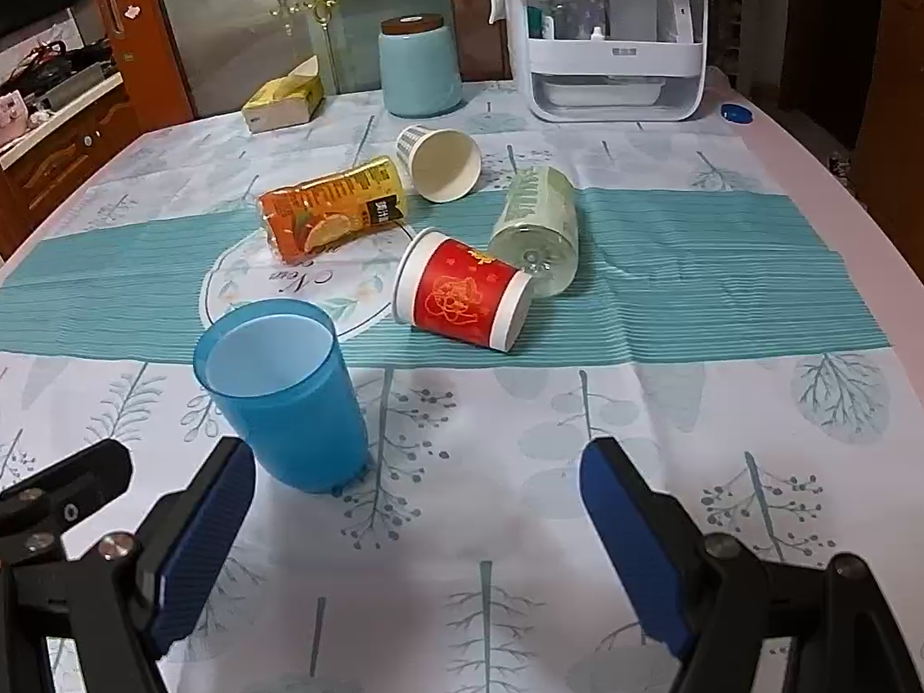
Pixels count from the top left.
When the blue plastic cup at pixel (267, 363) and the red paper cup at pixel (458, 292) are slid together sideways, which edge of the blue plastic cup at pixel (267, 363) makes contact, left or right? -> right
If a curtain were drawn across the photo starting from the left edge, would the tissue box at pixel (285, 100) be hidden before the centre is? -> yes
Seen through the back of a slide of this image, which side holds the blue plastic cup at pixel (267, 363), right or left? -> right
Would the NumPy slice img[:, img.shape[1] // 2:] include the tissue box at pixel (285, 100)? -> no
